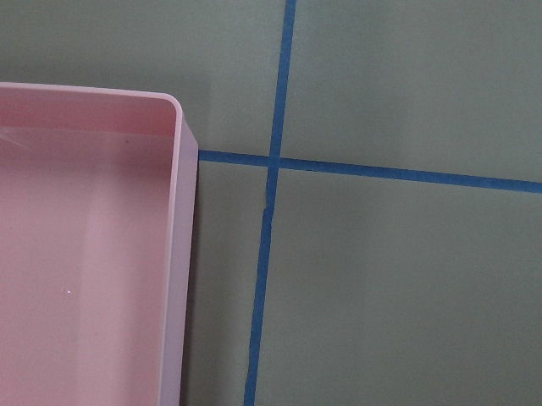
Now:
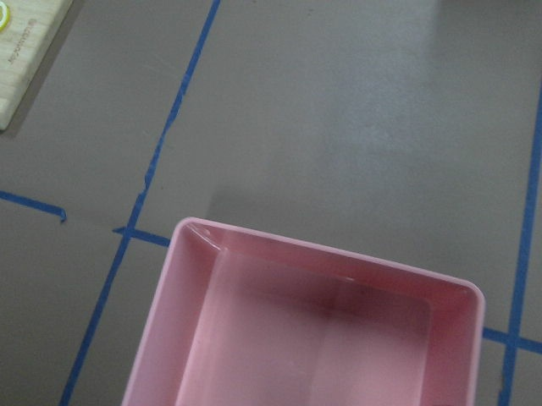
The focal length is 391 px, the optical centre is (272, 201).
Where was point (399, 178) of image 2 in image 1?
[155, 14]
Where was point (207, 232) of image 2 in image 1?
out of view
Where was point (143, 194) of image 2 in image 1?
out of view
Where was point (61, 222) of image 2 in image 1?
out of view
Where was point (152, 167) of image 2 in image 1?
out of view
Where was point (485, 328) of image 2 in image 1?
[248, 155]
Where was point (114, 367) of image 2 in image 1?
out of view
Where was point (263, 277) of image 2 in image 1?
[22, 142]
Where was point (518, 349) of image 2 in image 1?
[279, 169]
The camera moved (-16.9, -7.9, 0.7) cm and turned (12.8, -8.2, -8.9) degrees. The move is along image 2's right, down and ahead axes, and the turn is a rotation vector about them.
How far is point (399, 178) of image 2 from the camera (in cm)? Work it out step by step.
In image 1: (155, 14)
Lens distortion: small
With the camera's turn undone = (155, 14) rotated by (-12.8, 8.2, 8.9) degrees = (241, 106)
Disparity in x = 241 - 399 = -158 px
Pixels from centre = 241 - 272 = -31 px
Depth = (focal length * move right - pixels from centre * move ahead) / disparity = (391 * (-16.9) - (-31) * 0.7) / (-158) = (-6607.9 - (-21.7)) / (-158) = -6586.2 / (-158) = 41.7 cm
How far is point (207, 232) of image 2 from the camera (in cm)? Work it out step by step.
In image 1: out of view, so can't triangulate
Depth: about 35.4 cm
